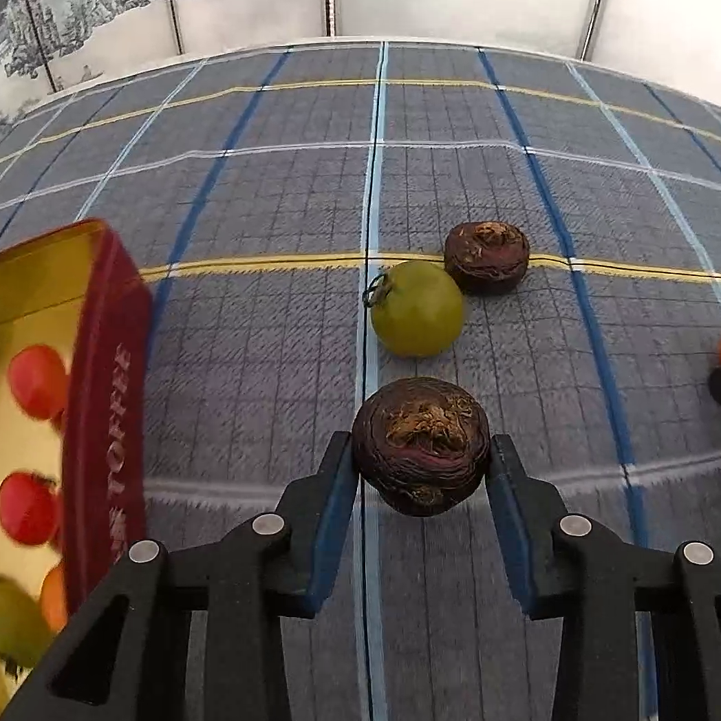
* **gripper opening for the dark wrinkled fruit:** 36mm
